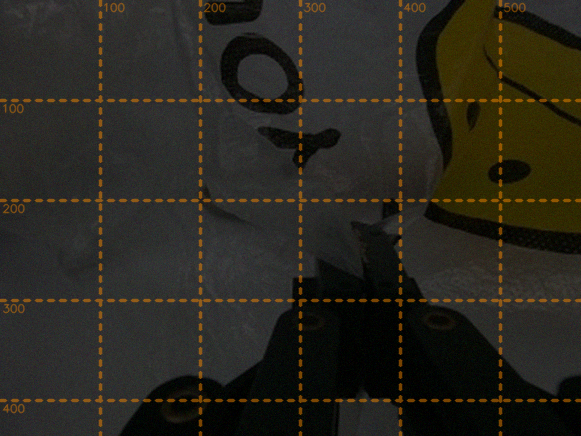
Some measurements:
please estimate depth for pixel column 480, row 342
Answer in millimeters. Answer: about 60 millimeters
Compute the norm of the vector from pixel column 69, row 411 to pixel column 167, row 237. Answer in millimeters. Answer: about 94 millimeters
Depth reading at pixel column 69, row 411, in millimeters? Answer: about 191 millimeters
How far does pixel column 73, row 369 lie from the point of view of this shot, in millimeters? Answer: about 198 millimeters
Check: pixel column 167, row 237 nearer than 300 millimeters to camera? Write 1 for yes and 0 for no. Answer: 1
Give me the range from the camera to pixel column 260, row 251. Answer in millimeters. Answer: about 185 millimeters
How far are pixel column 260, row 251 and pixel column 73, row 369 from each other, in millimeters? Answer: about 111 millimeters
